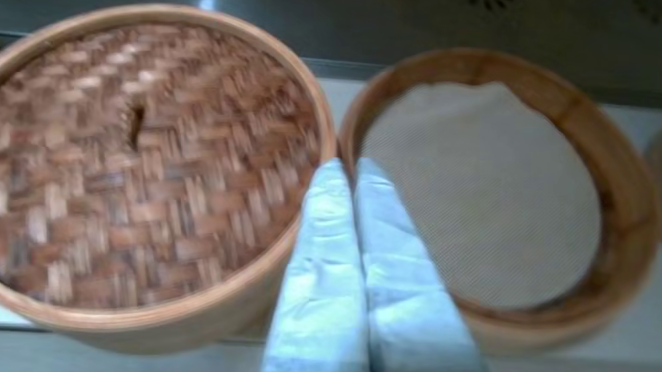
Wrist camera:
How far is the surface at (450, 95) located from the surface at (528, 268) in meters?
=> approximately 0.181 m
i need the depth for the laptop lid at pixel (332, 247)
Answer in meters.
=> I can't spot any laptop lid.
